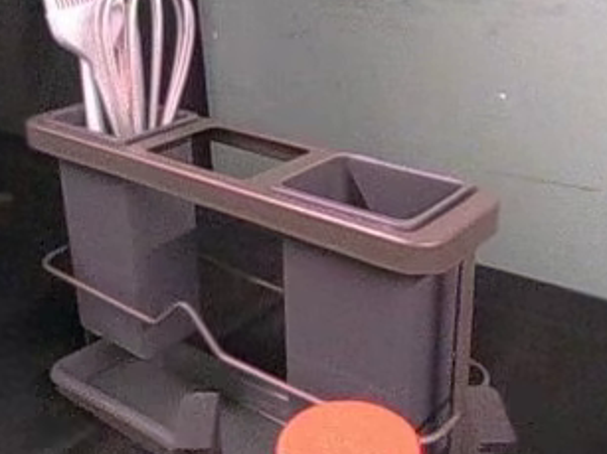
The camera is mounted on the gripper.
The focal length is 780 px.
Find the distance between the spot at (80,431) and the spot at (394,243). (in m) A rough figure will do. 0.24 m
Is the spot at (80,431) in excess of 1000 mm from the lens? no
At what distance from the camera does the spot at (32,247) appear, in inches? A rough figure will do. 24 in
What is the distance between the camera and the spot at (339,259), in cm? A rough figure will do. 30 cm
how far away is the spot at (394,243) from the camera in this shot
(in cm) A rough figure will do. 26 cm
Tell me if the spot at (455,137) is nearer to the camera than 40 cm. no
